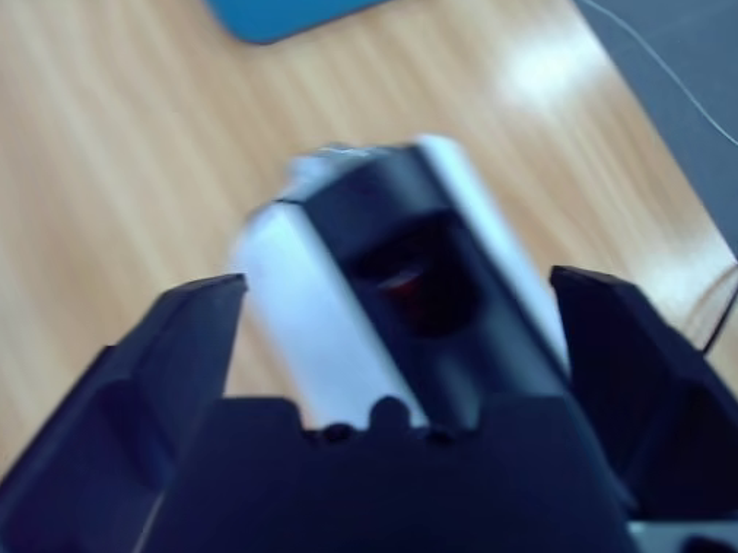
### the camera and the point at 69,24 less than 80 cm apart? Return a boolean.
true

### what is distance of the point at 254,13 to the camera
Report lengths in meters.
It's roughly 0.385 m from the lens.

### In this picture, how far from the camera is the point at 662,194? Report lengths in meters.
It's 0.410 m away.

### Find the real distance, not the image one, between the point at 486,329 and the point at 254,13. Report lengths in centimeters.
Around 37.5 cm.

